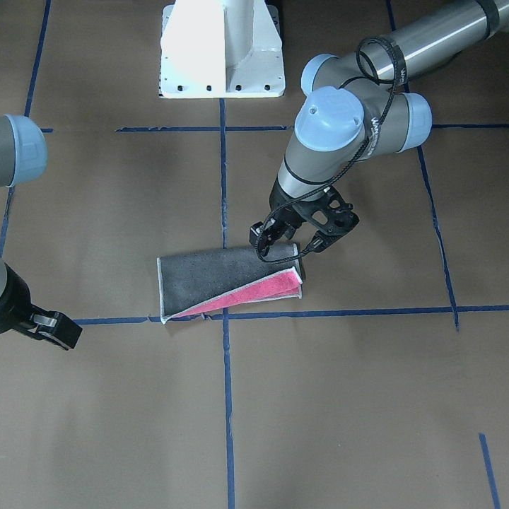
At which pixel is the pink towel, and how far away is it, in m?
(194, 283), 0.850 m
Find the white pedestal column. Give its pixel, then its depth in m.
(210, 48), 1.005 m
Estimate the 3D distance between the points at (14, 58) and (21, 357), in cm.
65.9
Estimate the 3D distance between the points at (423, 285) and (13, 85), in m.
0.918
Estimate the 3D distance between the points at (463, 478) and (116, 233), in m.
0.699
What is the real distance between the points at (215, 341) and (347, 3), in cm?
86.9
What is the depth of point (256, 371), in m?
0.801
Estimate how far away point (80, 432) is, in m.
0.750
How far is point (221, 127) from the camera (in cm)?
99.4
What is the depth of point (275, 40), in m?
1.059
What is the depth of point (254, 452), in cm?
74.8
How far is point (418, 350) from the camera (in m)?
0.820
